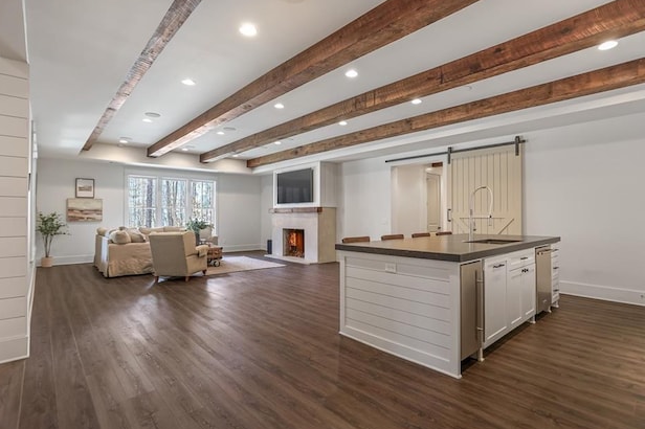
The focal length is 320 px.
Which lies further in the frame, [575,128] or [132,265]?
[132,265]

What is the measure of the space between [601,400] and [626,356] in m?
1.03

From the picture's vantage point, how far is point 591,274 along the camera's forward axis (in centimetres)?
485

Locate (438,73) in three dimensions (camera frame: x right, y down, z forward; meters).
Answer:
(1.29, -1.56, 3.59)

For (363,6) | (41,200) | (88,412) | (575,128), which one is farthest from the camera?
(41,200)

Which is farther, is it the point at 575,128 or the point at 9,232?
the point at 575,128

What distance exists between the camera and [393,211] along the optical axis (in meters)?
7.69

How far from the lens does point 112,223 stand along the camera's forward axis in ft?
29.4

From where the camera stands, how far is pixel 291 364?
2.68 m

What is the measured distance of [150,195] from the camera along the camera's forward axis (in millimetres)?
9639

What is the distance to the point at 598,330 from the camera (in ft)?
11.3

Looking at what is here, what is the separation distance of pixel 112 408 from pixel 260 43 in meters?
3.12

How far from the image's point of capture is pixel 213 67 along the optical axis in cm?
362

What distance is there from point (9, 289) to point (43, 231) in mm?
6275

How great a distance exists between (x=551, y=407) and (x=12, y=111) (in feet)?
15.5

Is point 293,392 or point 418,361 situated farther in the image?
point 418,361

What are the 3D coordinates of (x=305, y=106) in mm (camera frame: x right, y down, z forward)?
(-261, -1651, 4962)

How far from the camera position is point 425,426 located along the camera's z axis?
1878 millimetres

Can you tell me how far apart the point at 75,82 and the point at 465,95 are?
4.81 meters

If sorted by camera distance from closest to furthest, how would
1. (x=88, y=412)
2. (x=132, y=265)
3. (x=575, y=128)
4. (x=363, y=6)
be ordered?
1. (x=88, y=412)
2. (x=363, y=6)
3. (x=575, y=128)
4. (x=132, y=265)

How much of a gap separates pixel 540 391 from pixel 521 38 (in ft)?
9.72

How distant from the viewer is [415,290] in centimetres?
269

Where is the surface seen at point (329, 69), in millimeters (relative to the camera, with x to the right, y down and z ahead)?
(68, -1407, 3154)
